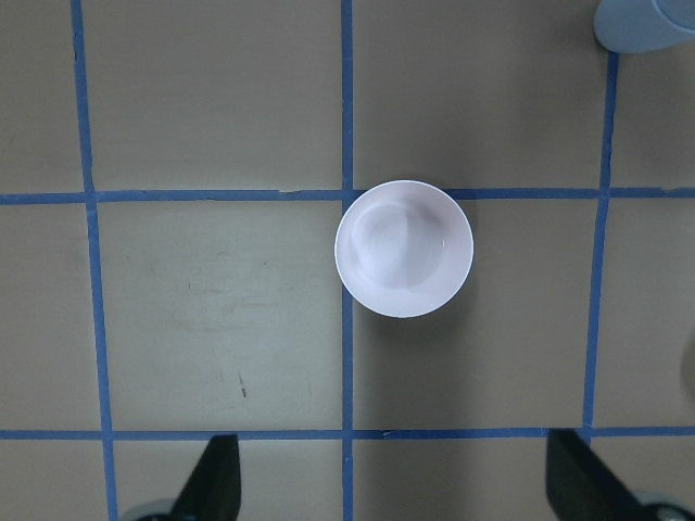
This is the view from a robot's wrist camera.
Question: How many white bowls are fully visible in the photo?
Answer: There is one white bowl fully visible.

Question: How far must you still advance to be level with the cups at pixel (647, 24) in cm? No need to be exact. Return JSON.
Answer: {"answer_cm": 25}

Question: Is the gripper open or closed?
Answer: The gripper is open.

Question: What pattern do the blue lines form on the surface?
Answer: The blue lines form a grid pattern.

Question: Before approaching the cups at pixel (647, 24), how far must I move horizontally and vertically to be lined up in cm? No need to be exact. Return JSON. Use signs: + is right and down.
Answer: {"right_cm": 22, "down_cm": -22}

